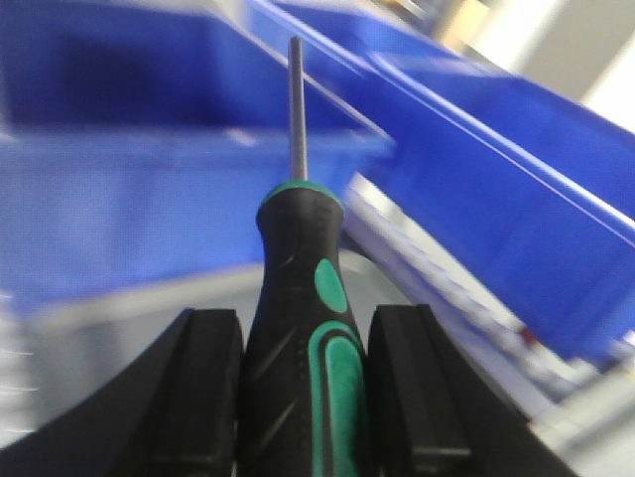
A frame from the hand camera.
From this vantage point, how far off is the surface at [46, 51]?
Roughly 689 mm.

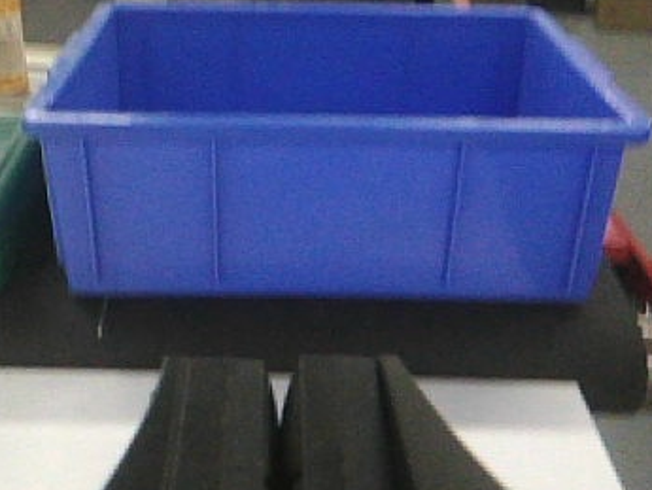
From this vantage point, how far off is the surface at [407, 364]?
Roughly 751 mm.

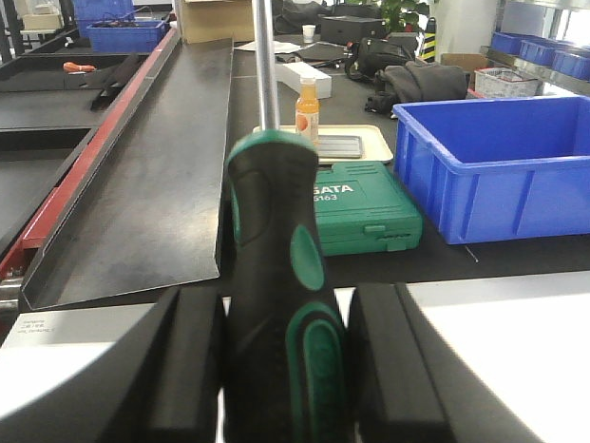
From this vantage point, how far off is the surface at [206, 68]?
Roughly 1993 mm.

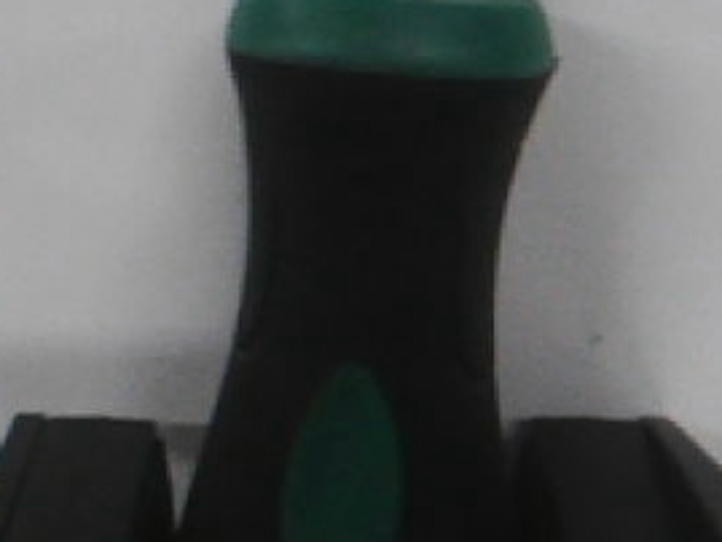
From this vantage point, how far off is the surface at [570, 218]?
Roughly 119 mm.

